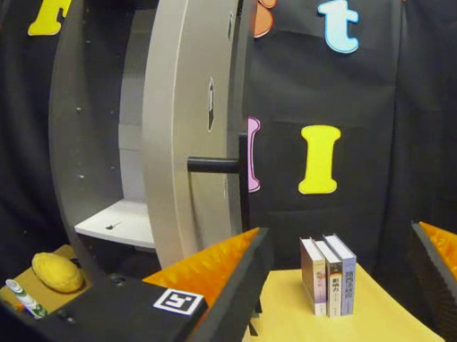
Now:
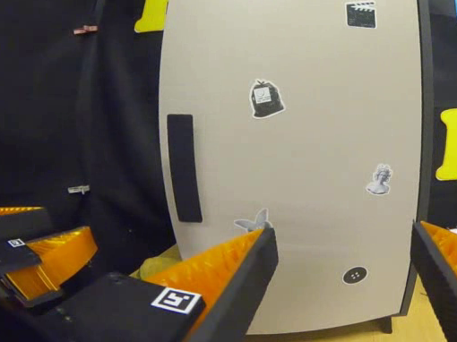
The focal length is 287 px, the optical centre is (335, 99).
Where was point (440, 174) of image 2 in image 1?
[303, 187]
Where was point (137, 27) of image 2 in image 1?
[30, 30]
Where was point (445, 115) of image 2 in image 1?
[306, 131]
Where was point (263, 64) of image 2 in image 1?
moved
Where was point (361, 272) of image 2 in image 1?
hidden
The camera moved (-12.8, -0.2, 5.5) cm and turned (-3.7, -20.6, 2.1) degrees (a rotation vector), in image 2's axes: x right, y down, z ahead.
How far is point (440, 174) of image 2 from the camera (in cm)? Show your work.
Same point in image 1: (303, 187)
Lens distortion: too large to triangulate
Estimated depth ~ 101.1 cm
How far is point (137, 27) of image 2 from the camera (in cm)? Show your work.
Same point in image 1: (30, 30)
Lens distortion: too large to triangulate
Estimated depth ~ 84.3 cm
